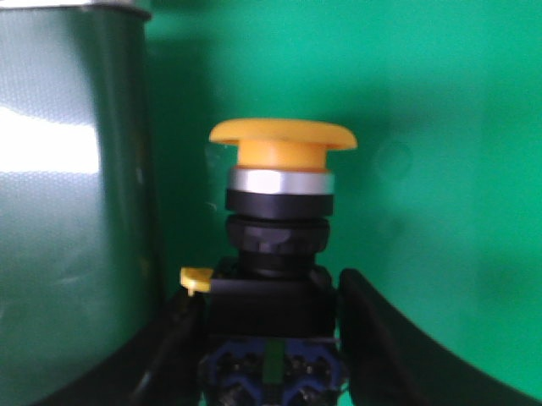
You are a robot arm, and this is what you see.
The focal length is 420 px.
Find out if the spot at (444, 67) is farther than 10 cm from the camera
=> yes
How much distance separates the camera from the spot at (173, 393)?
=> approx. 6.4 cm
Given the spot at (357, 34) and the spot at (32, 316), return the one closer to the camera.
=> the spot at (32, 316)
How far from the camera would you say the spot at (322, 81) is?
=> approx. 16.2 cm
